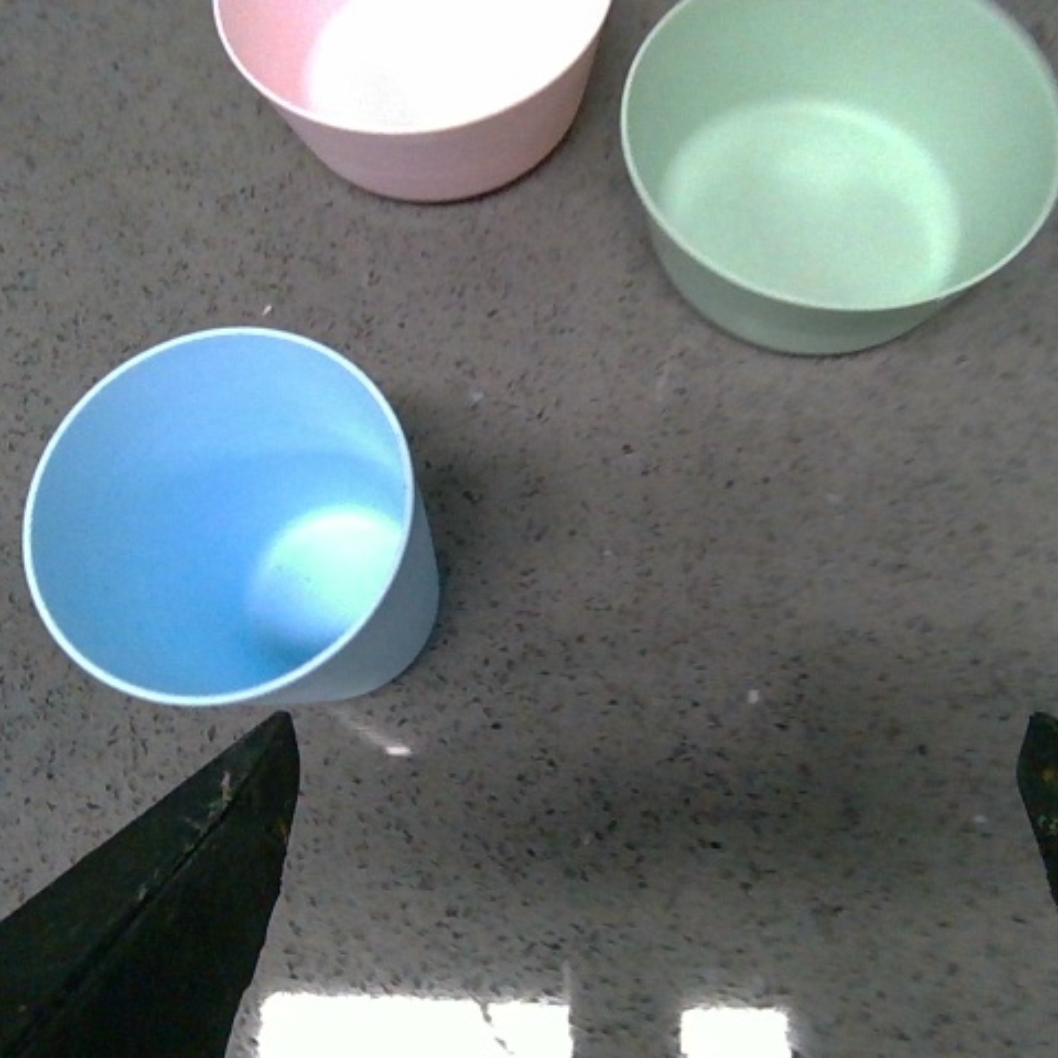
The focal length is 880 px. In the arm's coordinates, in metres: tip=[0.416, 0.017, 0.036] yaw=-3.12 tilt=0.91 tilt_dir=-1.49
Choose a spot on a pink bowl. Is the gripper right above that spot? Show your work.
Pink bowl: at (428, 100)
Going straight down, the gripper lands at: (631, 821)
Offset right in the image ~ -0.067 m
Offset up in the image ~ 0.233 m
Image right, in the arm's axes = (cos(yaw), sin(yaw)) = (cos(-3.12), sin(-3.12)) = (-1.000, -0.022)
Image up, in the arm's axes = (-sin(yaw), cos(yaw)) = (0.022, -1.000)
Move = offset right * image right + offset up * image up = -0.067 * (-1.000, -0.022) + 0.233 * (0.022, -1.000) = (0.072, -0.232) m
Target = tip + move = (0.416, 0.017) + (0.072, -0.232) = (0.488, -0.215) m
Length of the move = sqrt(0.072**2 + (-0.232)**2) = 0.243 m
Lined up (within 0.02 m)? 0.243 >= 0.02, so no
